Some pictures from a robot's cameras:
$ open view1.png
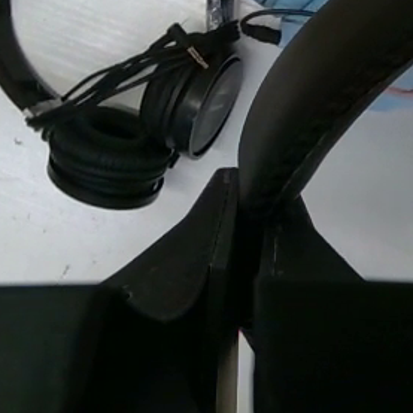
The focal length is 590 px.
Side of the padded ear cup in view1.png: left.
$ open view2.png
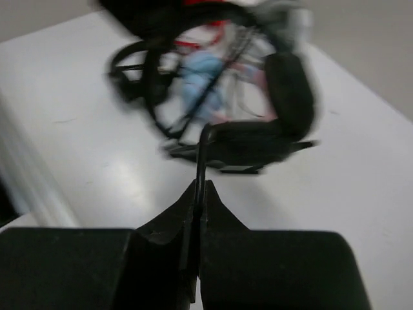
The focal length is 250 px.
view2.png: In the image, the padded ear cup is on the right.
